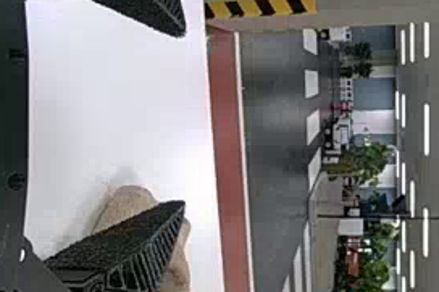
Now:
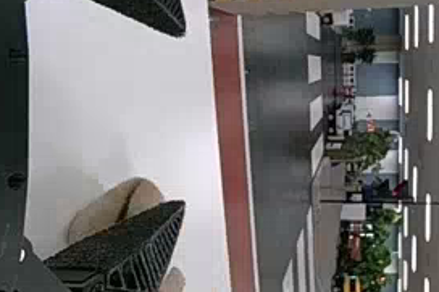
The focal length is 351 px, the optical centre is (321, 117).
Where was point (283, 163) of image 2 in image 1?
[279, 178]
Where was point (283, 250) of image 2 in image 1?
[279, 265]
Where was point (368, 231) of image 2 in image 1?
[366, 246]
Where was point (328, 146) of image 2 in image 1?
[325, 160]
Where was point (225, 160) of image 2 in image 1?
[221, 176]
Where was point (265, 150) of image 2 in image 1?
[262, 165]
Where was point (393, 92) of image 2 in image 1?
[389, 107]
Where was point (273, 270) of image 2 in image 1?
[270, 285]
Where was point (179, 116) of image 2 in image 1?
[177, 140]
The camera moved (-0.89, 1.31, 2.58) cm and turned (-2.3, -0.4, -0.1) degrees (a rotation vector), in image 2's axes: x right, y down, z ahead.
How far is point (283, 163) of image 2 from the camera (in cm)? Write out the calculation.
Match in image 1: (279, 178)
Lens distortion: small
Corrected for the turn = (279, 178) rotated by (2.3, 0.4, 0.1) degrees = (282, 163)
Shift in x = 282 − 283 = -1 px, too small to triangulate
Depth ≈ 458.7 cm
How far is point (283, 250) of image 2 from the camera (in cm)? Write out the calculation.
Match in image 1: (279, 265)
Lens distortion: small
Corrected for the turn = (279, 265) rotated by (2.3, 0.4, 0.1) degrees = (282, 248)
Shift in y = 248 − 250 = -2 px, too small to triangulate
Depth ≈ 440.4 cm
